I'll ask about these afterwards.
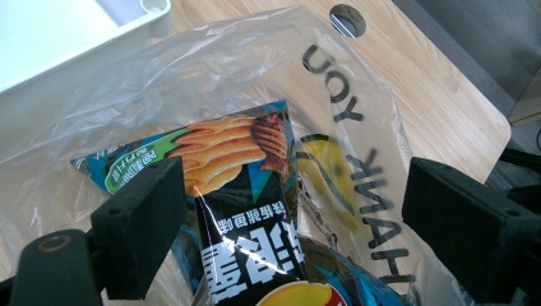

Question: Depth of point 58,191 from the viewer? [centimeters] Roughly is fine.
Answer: 20

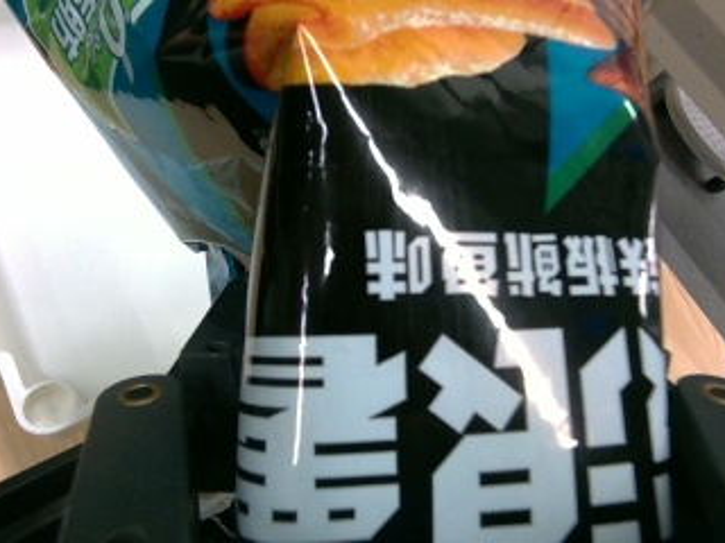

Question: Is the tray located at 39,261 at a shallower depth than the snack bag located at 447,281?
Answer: no

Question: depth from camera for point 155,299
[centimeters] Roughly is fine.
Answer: 28

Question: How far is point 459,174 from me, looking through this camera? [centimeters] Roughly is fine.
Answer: 6

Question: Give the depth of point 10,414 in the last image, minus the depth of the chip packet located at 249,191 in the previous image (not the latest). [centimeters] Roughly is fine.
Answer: 9

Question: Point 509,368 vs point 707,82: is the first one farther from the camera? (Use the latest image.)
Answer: no

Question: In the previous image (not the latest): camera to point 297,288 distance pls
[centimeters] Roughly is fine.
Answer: 12

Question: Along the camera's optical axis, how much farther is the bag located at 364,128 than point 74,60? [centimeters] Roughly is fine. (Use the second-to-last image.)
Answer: 6

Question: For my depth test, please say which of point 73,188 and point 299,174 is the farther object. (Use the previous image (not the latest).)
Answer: point 299,174

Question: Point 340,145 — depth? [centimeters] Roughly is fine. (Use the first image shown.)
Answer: 24

